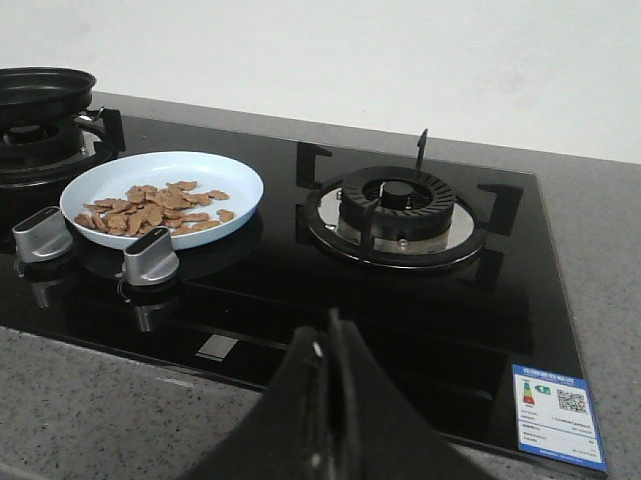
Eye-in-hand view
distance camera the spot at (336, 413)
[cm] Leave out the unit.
9.3

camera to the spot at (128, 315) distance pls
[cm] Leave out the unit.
35.6

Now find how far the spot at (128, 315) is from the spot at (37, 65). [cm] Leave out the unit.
66.5

